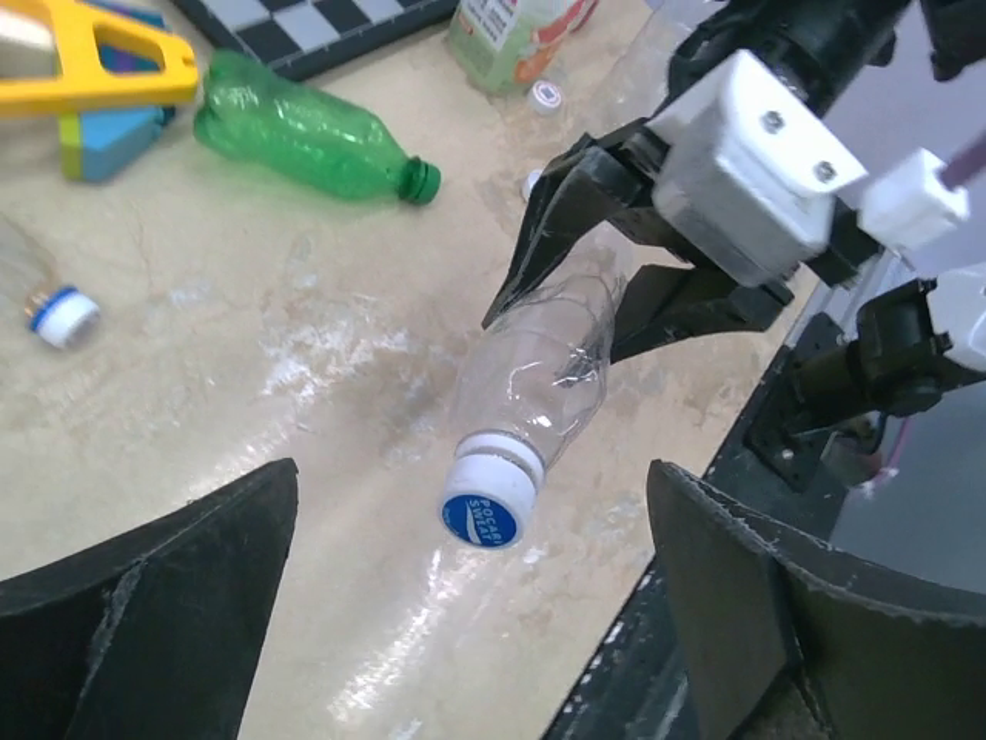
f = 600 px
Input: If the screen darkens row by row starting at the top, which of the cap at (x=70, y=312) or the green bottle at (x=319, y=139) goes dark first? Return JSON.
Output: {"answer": "the green bottle"}
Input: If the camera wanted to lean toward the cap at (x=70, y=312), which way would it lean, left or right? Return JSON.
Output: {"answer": "left"}
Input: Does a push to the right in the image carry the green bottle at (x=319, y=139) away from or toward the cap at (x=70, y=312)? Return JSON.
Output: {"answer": "away from"}
